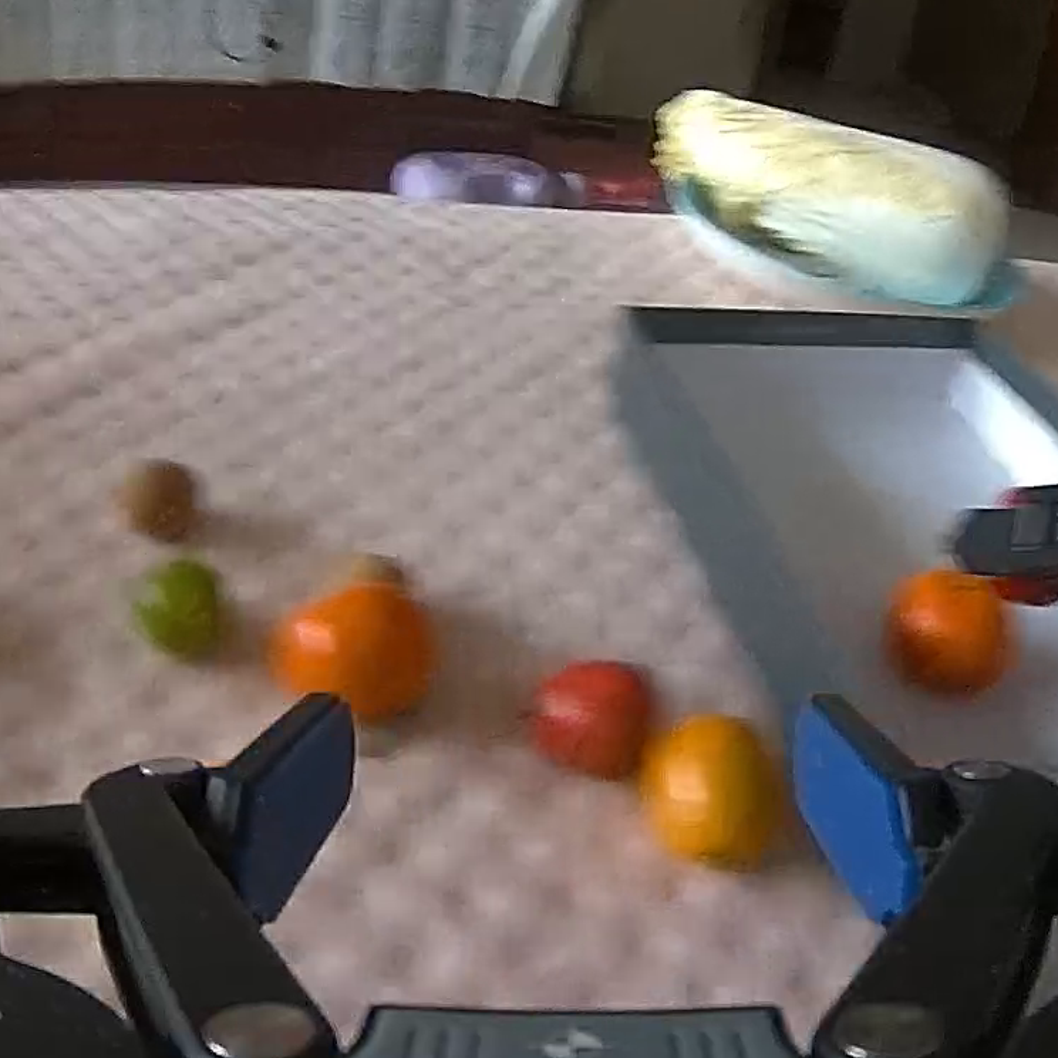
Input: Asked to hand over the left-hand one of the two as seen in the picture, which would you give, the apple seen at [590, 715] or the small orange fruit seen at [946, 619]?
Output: The apple.
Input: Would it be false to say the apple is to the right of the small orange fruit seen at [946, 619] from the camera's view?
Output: Yes.
